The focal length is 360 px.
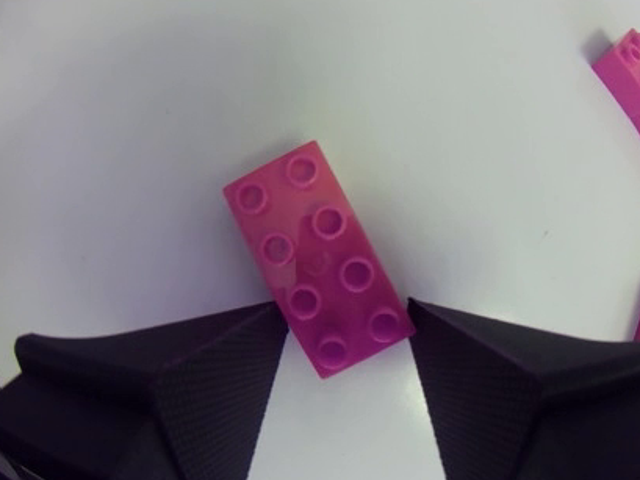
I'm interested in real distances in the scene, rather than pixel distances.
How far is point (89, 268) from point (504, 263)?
0.520ft

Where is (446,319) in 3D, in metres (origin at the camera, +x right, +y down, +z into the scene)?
(0.036, 0.024, 0.097)

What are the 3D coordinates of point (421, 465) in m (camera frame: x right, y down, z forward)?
(0.037, 0.088, 0.114)

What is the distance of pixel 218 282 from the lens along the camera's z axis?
11.9 cm

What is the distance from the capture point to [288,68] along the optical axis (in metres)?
0.121

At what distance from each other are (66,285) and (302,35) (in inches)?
5.53

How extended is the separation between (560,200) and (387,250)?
0.072m

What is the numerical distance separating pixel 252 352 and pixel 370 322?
0.136 ft

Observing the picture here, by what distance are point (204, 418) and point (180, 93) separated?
11.3cm

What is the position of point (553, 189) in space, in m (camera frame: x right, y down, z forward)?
(0.089, -0.018, 0.115)

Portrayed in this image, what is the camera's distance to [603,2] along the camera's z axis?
0.377 feet

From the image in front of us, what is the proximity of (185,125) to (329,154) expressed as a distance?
0.055 metres

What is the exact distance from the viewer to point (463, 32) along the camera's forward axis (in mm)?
118

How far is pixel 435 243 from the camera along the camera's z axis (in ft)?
0.382

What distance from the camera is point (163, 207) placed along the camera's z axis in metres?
0.121

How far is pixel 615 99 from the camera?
0.113 meters

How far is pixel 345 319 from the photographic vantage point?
4.84 inches

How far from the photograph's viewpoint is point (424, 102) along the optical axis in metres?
0.118
